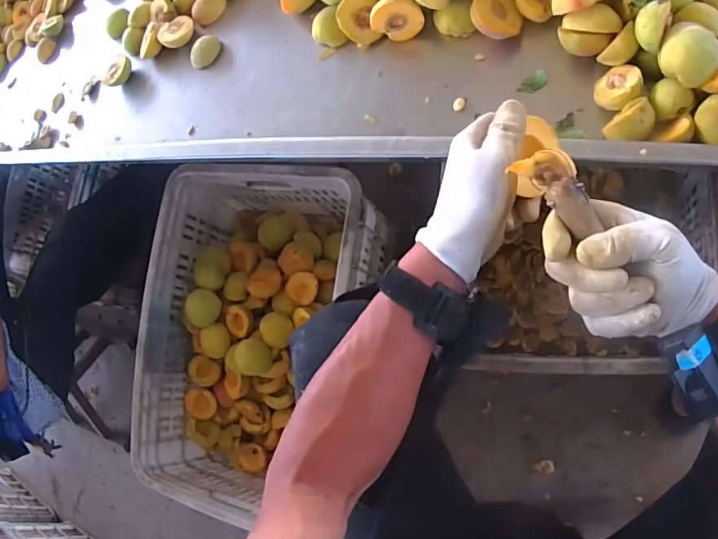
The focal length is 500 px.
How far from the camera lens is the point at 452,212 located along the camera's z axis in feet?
1.166

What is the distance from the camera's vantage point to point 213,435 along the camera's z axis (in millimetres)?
837

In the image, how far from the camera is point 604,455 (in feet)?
2.386

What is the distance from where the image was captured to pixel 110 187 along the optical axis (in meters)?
0.979

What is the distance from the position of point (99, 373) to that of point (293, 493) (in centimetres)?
99.3

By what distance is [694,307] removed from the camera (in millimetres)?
295

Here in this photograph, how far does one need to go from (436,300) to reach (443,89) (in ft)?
0.911

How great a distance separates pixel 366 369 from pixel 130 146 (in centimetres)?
55.0

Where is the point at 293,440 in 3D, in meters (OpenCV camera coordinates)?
(-0.052, 0.122, 0.347)

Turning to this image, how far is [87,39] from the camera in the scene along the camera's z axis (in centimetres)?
80.4

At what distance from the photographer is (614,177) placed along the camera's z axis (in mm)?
691

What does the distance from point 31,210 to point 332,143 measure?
3.285 ft

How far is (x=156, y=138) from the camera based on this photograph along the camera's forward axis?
670 millimetres

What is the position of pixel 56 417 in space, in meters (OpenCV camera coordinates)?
(-0.602, 0.297, 0.821)

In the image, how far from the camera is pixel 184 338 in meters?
0.846

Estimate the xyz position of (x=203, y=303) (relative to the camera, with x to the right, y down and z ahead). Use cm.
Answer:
(-25.4, 6.0, 78.8)

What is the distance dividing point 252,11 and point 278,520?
2.092 feet
